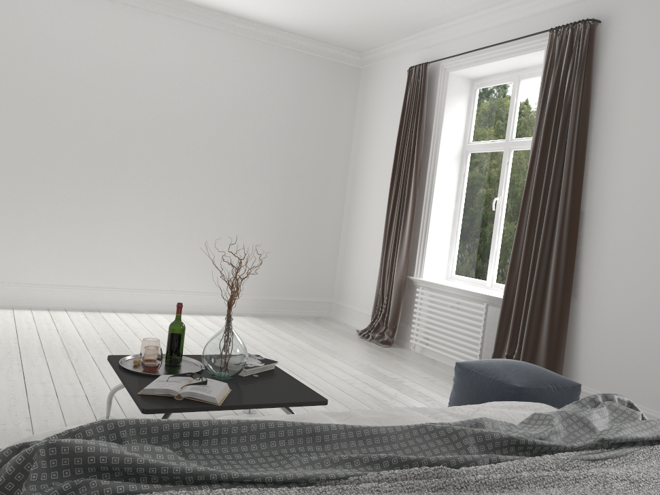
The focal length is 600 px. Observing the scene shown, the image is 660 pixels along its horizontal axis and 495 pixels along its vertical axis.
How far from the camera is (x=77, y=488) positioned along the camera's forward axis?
1078mm

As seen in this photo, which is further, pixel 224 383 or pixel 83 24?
pixel 83 24

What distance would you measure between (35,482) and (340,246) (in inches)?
234

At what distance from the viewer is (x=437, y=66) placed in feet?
18.7

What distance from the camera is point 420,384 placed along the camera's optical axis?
4.41 meters

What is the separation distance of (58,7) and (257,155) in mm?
2270

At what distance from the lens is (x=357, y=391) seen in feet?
13.2

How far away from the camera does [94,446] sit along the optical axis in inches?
44.8

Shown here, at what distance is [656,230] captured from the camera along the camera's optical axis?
3.72 metres

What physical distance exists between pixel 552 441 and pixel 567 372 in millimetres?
2681

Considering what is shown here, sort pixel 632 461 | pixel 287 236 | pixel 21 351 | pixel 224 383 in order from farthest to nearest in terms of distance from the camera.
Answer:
pixel 287 236 → pixel 21 351 → pixel 224 383 → pixel 632 461

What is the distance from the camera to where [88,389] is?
339 cm

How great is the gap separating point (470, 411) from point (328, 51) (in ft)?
17.6

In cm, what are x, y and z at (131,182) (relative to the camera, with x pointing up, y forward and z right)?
(63, 579, -191)

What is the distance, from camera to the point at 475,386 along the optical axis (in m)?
3.36

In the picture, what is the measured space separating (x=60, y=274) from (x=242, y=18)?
3.06 metres

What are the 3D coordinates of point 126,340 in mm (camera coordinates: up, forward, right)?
(-719, 4660, -1581)

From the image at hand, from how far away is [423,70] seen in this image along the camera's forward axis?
5698mm

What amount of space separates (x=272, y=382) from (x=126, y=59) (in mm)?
4053

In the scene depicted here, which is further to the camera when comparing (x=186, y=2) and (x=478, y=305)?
(x=186, y=2)

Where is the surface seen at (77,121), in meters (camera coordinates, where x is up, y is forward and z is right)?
(1.16, 5.51, -2.31)

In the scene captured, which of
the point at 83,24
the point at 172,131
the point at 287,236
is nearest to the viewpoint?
the point at 83,24
